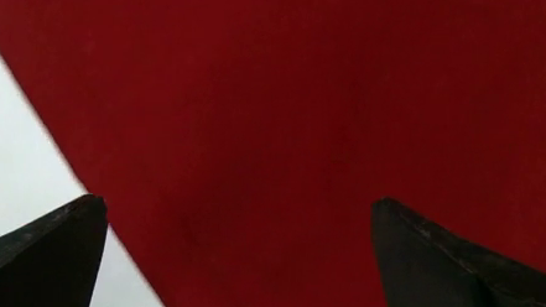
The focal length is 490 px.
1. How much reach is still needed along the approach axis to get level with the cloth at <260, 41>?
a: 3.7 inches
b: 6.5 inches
a
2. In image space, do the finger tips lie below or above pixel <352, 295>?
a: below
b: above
b
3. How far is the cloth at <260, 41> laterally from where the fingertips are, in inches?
Right: 0.3 inches.
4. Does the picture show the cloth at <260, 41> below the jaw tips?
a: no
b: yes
a
